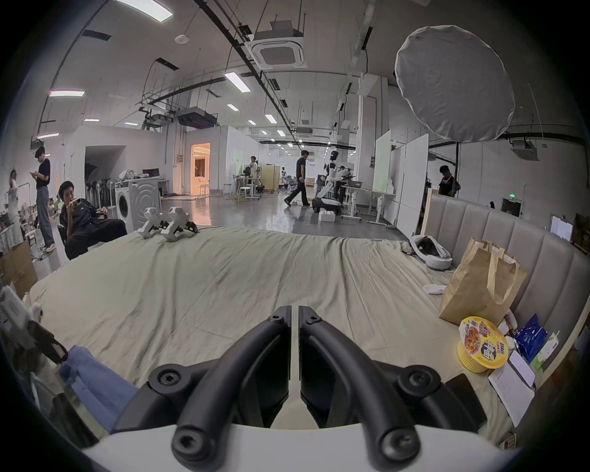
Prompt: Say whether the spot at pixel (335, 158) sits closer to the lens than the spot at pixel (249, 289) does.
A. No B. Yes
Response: A.

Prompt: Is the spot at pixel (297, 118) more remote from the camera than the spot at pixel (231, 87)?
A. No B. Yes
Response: B.

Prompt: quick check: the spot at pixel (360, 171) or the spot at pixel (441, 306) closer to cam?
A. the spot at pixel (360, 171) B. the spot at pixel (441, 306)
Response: B.

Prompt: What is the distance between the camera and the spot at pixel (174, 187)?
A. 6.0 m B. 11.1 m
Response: A.

